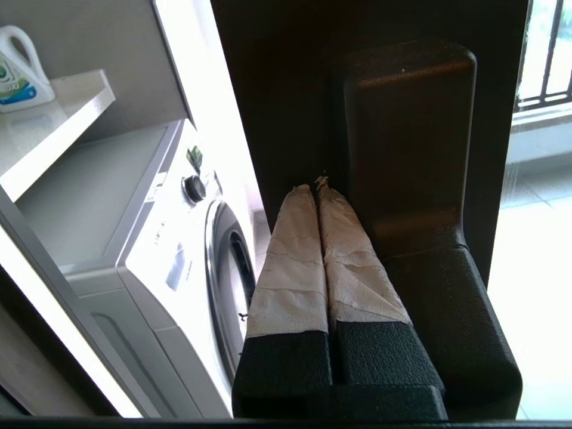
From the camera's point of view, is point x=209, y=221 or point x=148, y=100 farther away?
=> point x=148, y=100
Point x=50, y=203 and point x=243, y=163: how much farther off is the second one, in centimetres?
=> approximately 95.3cm
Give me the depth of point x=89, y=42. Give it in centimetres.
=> approximately 101.4cm
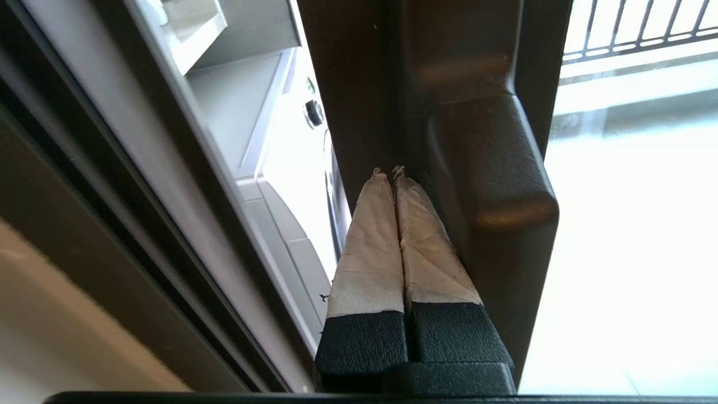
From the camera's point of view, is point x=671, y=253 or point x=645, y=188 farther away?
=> point x=645, y=188
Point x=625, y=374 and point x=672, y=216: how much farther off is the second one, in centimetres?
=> approximately 36.1cm
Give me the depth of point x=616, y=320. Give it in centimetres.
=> approximately 110.5cm
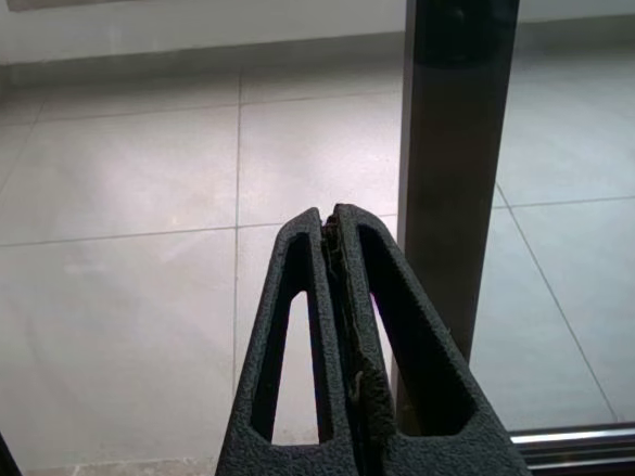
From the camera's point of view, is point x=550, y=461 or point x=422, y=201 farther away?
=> point x=550, y=461
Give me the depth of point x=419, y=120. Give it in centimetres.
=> approximately 61.1cm
